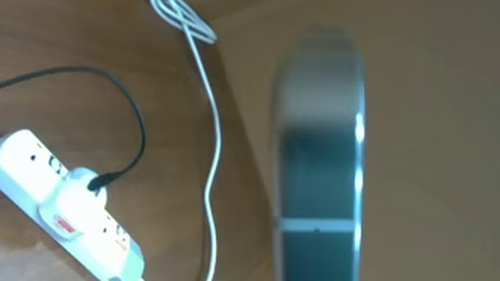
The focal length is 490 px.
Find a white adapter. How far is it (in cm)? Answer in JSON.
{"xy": [46, 189], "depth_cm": 46.9}
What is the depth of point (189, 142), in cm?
81.1
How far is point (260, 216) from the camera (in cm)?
100.4
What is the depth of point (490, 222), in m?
0.973
